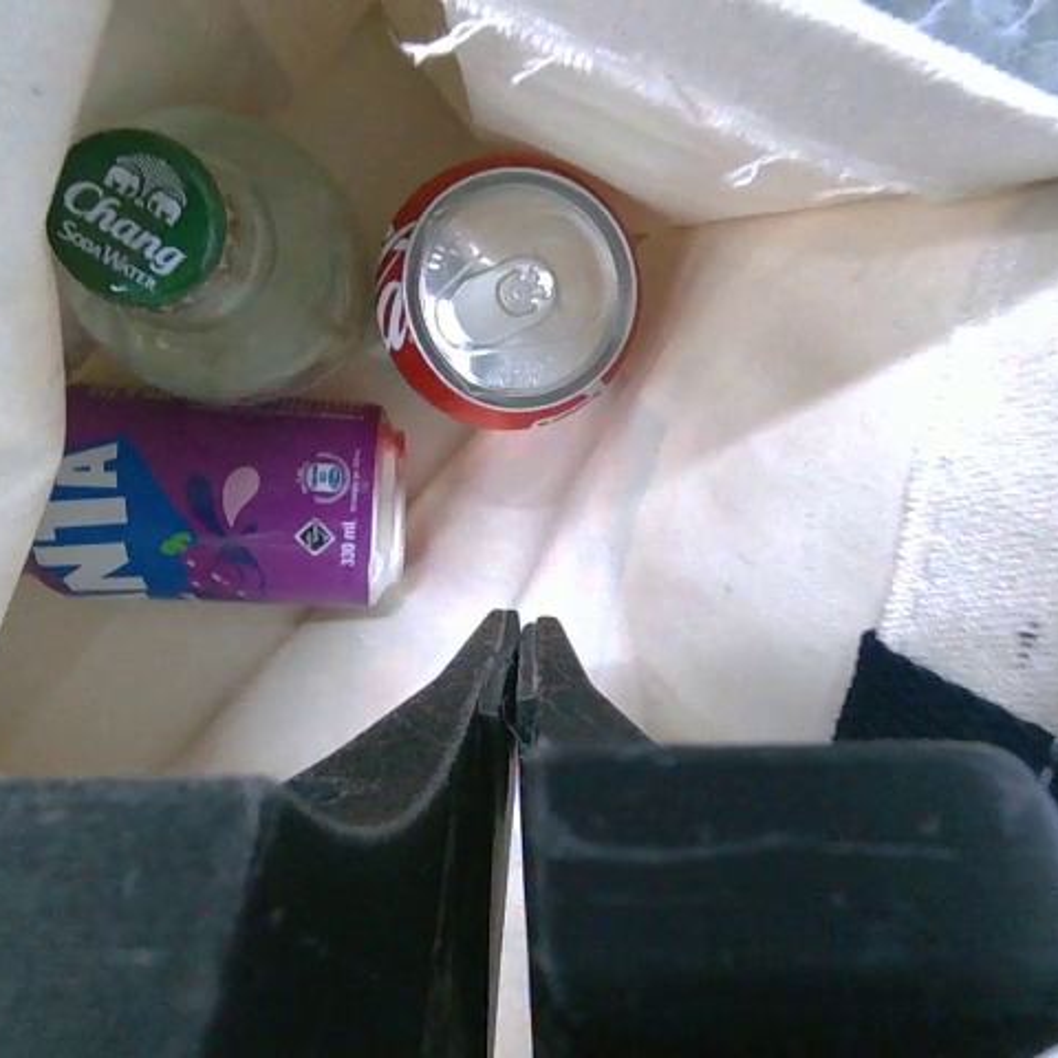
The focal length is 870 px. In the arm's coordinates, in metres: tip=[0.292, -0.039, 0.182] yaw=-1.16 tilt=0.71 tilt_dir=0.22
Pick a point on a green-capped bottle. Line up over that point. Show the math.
Green-capped bottle: at (203, 243)
Going straight down, the gripper lands at: (477, 490)
Gap right in the picture ≈ -0.053 m
Gap up in the picture ≈ 0.063 m
Picture right, in the arm's axes = (cos(yaw), sin(yaw)) = (cos(-1.16), sin(-1.16)) = (0.399, -0.917)
Picture up, in the arm's axes = (-sin(yaw), cos(yaw)) = (0.917, 0.399)
Move = gap right × picture right + gap up × picture up = -0.053 × (0.399, -0.917) + 0.063 × (0.917, 0.399) = (0.037, 0.074) m
Target = tip + move = (0.292, -0.039) + (0.037, 0.074) = (0.329, 0.035) m
Length of the move = √(0.037² + 0.074²) = 0.083 m
Lined up before moving (within 0.02 m)? 0.083 ≥ 0.02, so no
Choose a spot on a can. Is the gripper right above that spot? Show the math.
Can: at (508, 270)
Going straight down, the gripper lands at: (477, 490)
Gap right in the picture ≈ 0.002 m
Gap up in the picture ≈ 0.064 m
Picture right, in the arm's axes = (cos(yaw), sin(yaw)) = (cos(-1.16), sin(-1.16)) = (0.399, -0.917)
Picture up, in the arm's axes = (-sin(yaw), cos(yaw)) = (0.917, 0.399)
Move = gap right × picture right + gap up × picture up = 0.002 × (0.399, -0.917) + 0.064 × (0.917, 0.399) = (0.059, 0.024) m
Target = tip + move = (0.292, -0.039) + (0.059, 0.024) = (0.351, -0.015) m
Length of the move = √(0.059² + 0.024²) = 0.064 m
Lined up (within 0.02 m)? 0.064 ≥ 0.02, so no
